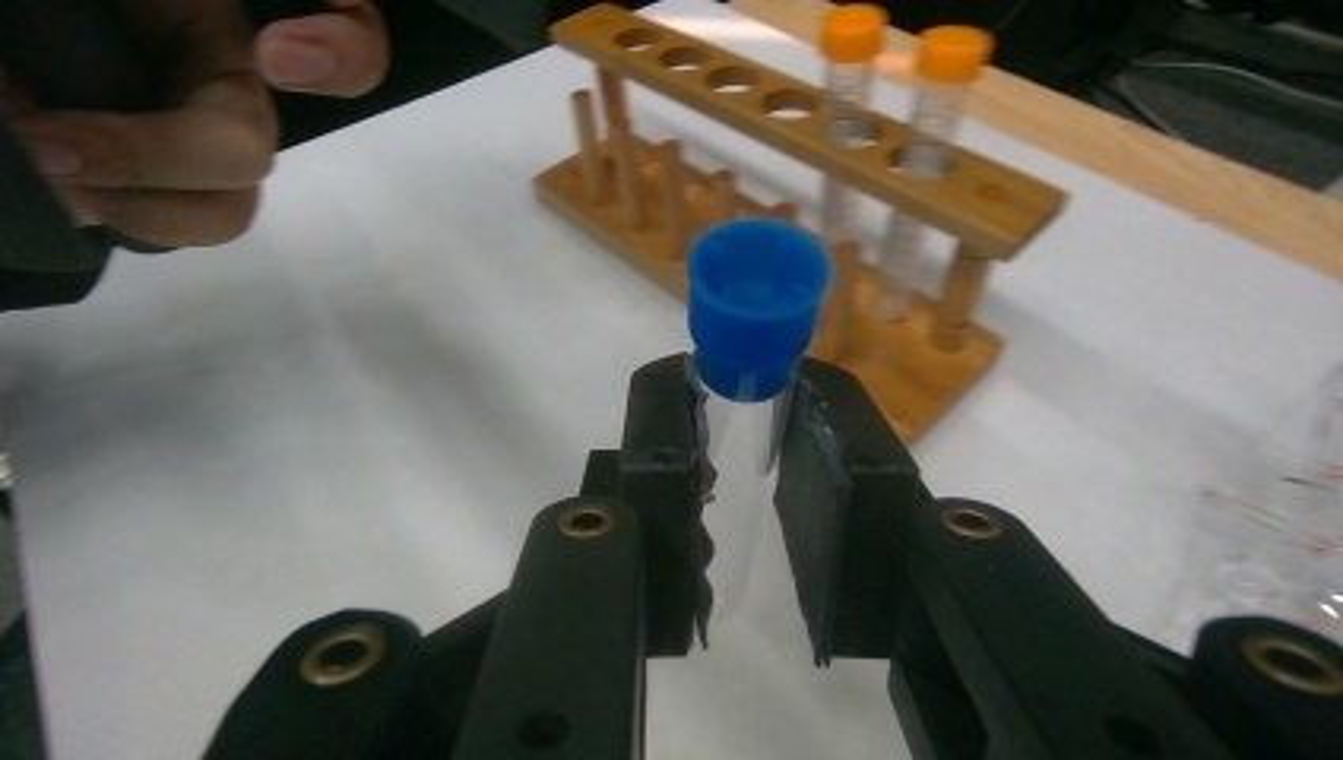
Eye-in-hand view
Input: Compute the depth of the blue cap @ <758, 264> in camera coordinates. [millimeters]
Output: Approx. 68 mm
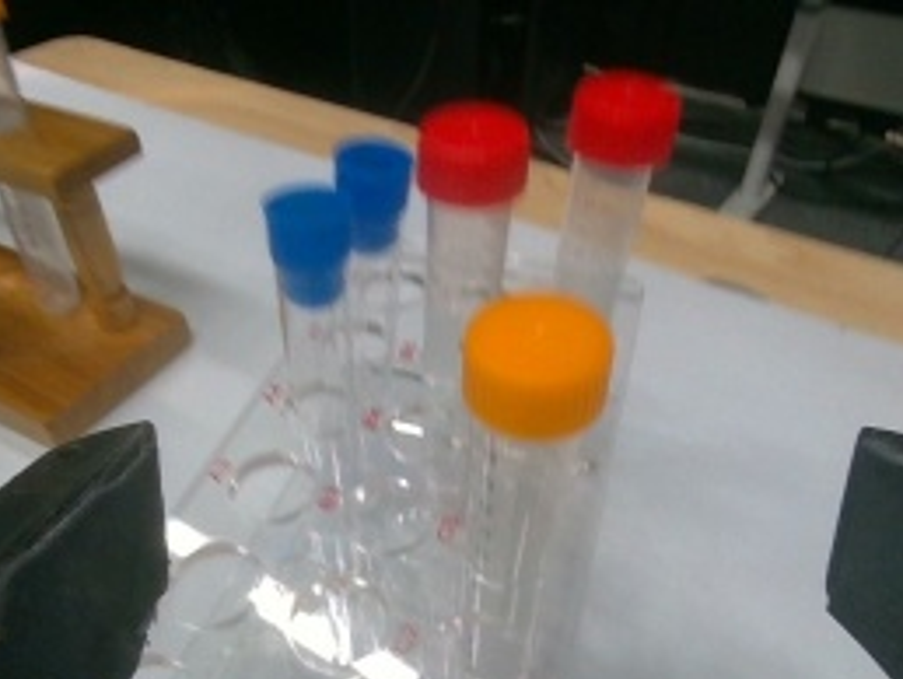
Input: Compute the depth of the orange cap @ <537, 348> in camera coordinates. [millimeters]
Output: Approx. 102 mm
